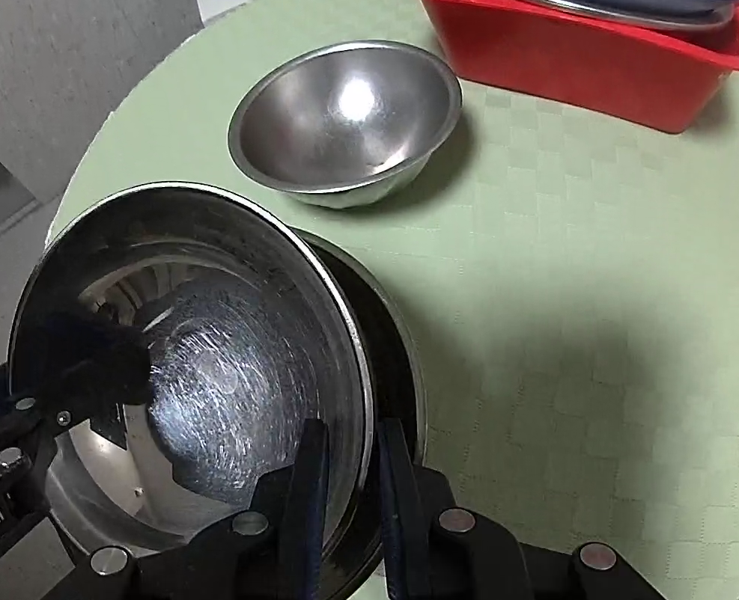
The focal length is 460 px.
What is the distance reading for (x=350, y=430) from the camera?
0.412 ft

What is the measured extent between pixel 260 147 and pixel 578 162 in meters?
0.172

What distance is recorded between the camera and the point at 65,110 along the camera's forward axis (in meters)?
1.490

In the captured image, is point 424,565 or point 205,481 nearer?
point 424,565

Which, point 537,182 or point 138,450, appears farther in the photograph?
point 537,182

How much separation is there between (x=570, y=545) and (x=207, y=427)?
14.6 centimetres

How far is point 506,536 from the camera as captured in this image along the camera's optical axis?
69 mm

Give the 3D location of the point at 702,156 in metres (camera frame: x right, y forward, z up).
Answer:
(0.206, 0.221, 0.090)

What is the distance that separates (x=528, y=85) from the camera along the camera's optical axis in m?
0.244

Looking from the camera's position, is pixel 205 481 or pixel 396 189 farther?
pixel 396 189

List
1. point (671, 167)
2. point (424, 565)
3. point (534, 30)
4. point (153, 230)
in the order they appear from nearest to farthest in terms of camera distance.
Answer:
point (424, 565) → point (153, 230) → point (534, 30) → point (671, 167)

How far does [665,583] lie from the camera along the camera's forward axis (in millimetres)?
134

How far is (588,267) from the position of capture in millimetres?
201

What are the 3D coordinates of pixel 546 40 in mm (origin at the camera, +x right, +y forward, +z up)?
(92, 198, 134)

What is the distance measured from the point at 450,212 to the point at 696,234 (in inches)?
5.37

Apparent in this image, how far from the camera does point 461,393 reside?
187mm

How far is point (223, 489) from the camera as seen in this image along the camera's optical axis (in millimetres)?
145

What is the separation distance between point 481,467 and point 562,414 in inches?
1.59

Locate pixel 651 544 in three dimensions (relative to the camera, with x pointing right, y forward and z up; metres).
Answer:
(0.116, 0.143, -0.098)

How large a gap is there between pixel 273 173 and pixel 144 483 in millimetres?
158

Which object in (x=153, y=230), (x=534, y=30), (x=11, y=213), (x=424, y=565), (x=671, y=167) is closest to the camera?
(x=424, y=565)

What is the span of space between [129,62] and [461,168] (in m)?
1.798

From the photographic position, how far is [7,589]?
3.046 ft
